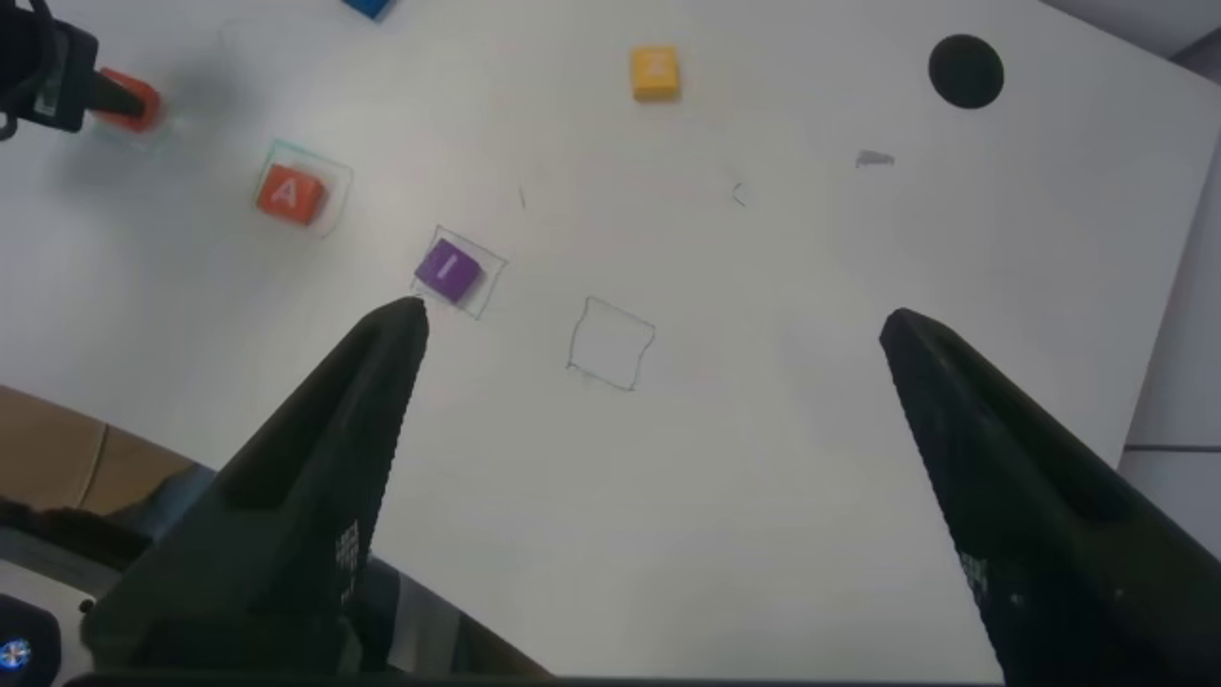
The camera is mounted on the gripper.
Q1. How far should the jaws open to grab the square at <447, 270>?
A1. The real width of the square at <447, 270> is roughly 3.2cm.

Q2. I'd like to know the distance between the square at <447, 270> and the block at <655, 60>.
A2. The estimated distance from the block at <655, 60> to the square at <447, 270> is 20.1cm.

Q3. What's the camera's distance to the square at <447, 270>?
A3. Along the camera's viewing axis, the square at <447, 270> is 39.4cm out.

